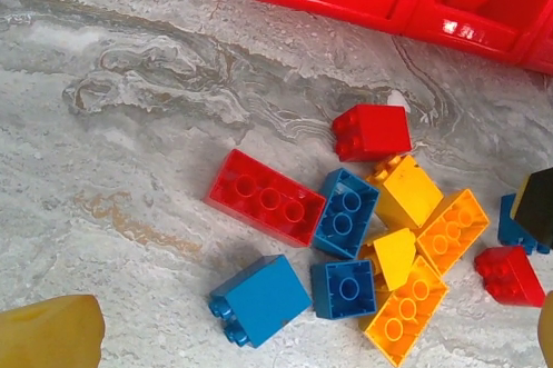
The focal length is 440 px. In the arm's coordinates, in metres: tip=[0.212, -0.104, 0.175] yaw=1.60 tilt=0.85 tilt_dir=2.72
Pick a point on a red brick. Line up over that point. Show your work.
Red brick: at (510, 276)
Spot straight below the gripper: (182, 299)
Error right in the picture ≈ 0.223 m
Error up in the picture ≈ 0.013 m
Picture right, in the arm's axes = (cos(yaw), sin(yaw)) = (cos(1.60), sin(1.60)) = (-0.029, 1.000)
Picture up, in the arm's axes = (-sin(yaw), cos(yaw)) = (-1.000, -0.029)
Move = error right × picture right + error up × picture up = 0.223 × (-0.029, 1.000) + 0.013 × (-1.000, -0.029) = (-0.019, 0.223) m
New position = tip + move = (0.212, -0.104) + (-0.019, 0.223) = (0.193, 0.119) m
Length of the move = √((-0.019)² + 0.223²) = 0.224 m
Lined up before moving (within 0.02 m)? 0.224 ≥ 0.02, so no
